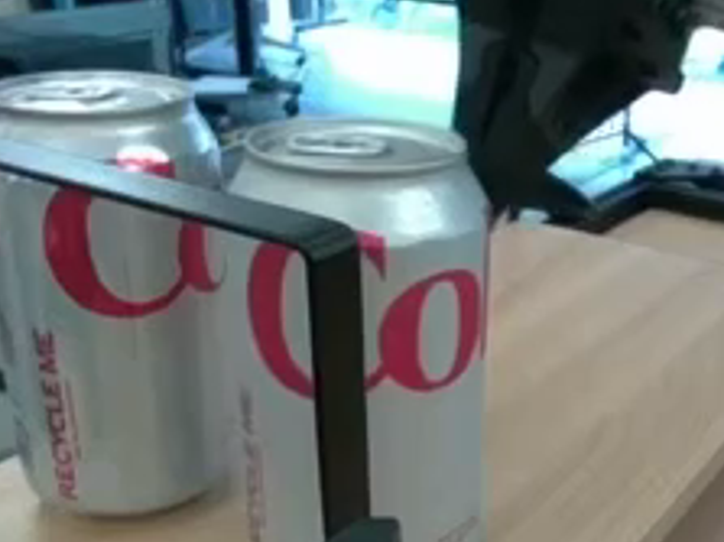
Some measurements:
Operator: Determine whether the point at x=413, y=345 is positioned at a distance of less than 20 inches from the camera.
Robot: yes
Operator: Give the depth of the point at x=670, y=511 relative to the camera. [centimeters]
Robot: Looks like 33.1 centimeters.
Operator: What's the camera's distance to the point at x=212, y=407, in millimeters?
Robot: Roughly 328 millimeters from the viewpoint.
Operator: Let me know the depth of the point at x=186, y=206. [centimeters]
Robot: Approximately 18.2 centimeters.
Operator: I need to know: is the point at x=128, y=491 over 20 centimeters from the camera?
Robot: yes
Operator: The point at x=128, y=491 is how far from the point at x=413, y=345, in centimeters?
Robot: My estimate is 12.5 centimeters.
